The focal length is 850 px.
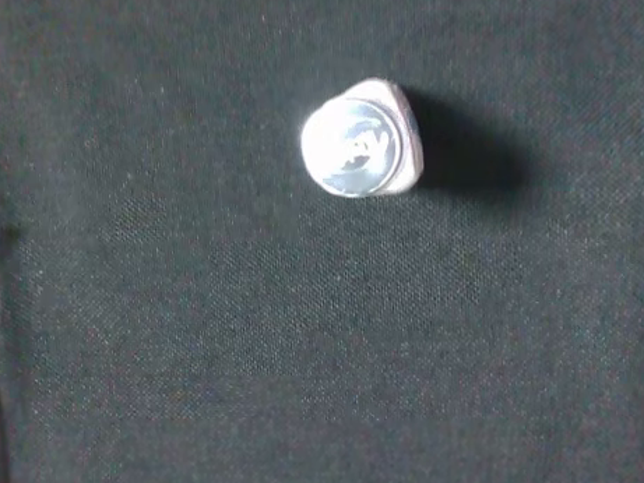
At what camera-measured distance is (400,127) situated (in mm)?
273

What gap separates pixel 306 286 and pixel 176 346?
0.064 m

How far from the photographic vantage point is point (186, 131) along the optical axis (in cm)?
35.7

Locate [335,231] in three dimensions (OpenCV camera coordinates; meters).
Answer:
(0.006, -0.004, 0.354)

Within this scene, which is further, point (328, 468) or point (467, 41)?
point (328, 468)

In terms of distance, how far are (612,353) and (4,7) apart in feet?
0.949

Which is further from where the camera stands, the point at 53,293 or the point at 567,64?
the point at 53,293

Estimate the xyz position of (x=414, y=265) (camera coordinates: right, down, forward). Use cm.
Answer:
(3.8, 1.0, 35.1)

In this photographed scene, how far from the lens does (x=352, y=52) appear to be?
13.48 inches

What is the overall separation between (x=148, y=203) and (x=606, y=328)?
0.641 feet

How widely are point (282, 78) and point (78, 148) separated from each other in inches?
3.71

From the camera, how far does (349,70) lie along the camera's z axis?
0.343 metres

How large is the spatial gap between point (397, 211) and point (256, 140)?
66 mm

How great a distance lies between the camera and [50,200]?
0.371m

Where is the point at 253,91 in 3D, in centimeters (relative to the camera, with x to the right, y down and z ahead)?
(-2.8, -6.2, 35.1)

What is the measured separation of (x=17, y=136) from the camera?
36.8 centimetres

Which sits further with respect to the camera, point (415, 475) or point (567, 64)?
point (415, 475)

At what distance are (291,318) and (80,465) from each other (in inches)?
4.75

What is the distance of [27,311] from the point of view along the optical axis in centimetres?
38.0

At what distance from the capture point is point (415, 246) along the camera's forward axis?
1.146ft

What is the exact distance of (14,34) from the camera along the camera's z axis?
361 millimetres
